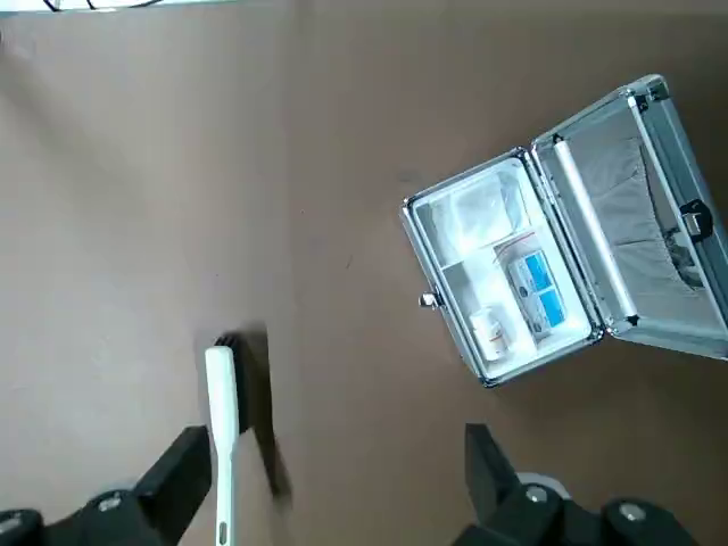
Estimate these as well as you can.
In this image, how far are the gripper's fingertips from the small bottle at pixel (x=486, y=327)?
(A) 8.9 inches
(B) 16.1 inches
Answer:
(B) 16.1 inches
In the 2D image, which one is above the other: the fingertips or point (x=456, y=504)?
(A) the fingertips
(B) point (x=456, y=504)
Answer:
(A) the fingertips
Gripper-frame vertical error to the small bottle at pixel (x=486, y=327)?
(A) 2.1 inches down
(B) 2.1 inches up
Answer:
(A) 2.1 inches down
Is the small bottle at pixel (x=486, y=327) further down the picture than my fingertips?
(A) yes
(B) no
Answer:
(B) no
